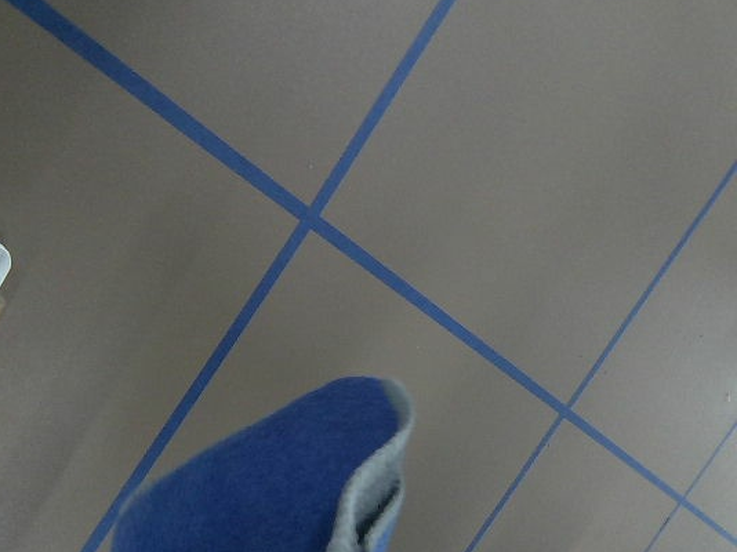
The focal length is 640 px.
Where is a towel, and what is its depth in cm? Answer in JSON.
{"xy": [254, 547], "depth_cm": 12.5}
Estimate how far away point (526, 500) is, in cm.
68.1
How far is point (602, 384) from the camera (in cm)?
67.2
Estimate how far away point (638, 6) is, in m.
0.491
